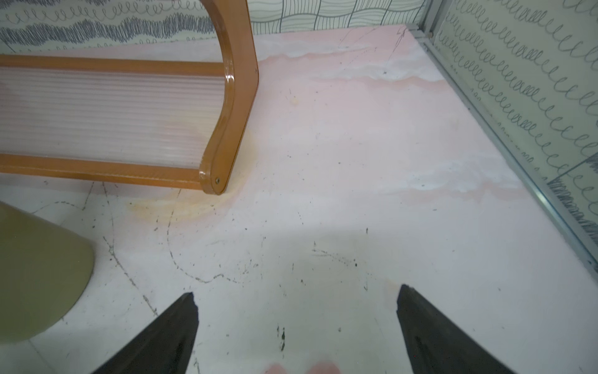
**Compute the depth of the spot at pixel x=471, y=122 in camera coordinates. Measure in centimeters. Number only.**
25.5

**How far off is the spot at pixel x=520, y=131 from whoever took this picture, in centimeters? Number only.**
28.3

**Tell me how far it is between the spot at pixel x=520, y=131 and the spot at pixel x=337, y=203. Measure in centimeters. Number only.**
28.8

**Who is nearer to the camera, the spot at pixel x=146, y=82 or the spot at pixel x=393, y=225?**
spot at pixel x=393, y=225

